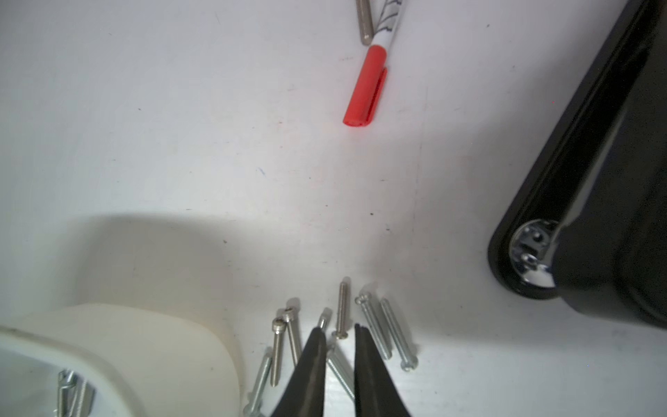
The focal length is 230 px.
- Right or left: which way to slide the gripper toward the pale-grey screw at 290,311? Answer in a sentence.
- To grasp the pale-grey screw at 290,311, the jaws have to slide left.
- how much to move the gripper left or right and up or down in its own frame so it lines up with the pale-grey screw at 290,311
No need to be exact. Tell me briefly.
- Move 3 cm left and 2 cm down.
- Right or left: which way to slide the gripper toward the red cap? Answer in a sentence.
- To grasp the red cap, the jaws have to slide right.
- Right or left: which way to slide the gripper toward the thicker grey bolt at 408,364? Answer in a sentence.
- To grasp the thicker grey bolt at 408,364, the jaws have to slide right.
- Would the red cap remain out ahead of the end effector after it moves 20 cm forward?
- No
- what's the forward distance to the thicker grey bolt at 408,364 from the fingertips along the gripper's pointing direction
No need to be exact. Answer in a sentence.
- Only counting the approach direction, the thicker grey bolt at 408,364 is forward of the fingertip plane by 1 cm.
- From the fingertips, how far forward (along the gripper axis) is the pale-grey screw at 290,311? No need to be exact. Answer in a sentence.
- Along the tool axis, the pale-grey screw at 290,311 sits beyond the tool tip by 3 cm.
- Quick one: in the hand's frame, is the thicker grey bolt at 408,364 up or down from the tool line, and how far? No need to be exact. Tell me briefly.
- Go 3 cm down.
